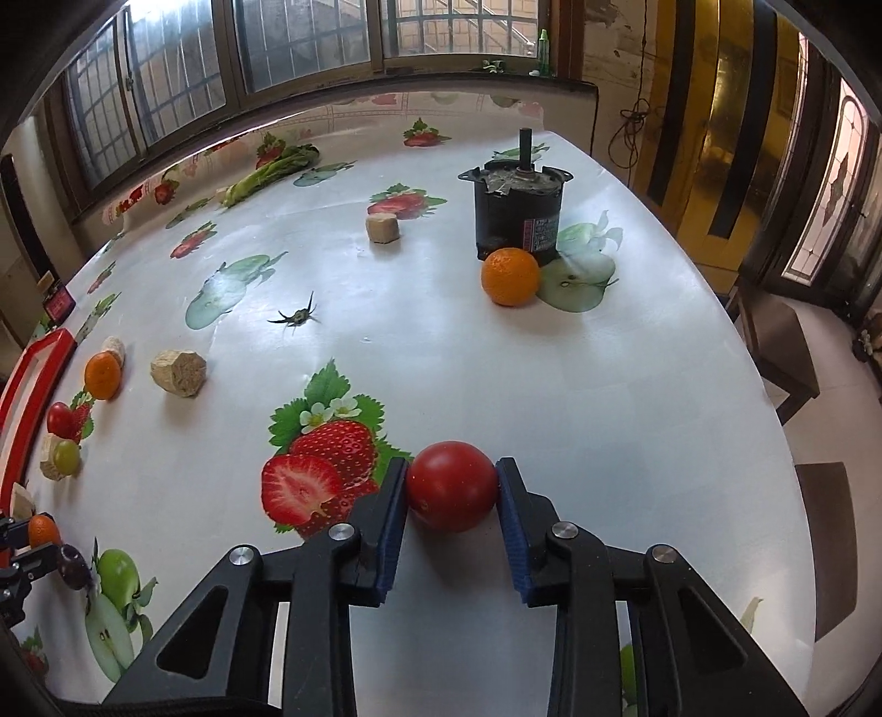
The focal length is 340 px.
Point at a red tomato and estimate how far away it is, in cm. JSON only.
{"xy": [452, 484], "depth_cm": 10.1}
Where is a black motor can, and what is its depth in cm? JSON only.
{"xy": [517, 212], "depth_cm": 18.2}
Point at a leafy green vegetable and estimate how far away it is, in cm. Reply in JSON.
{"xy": [271, 172], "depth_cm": 37.3}
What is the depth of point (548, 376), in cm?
16.1
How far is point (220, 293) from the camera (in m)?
0.222
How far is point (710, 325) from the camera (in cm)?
12.8
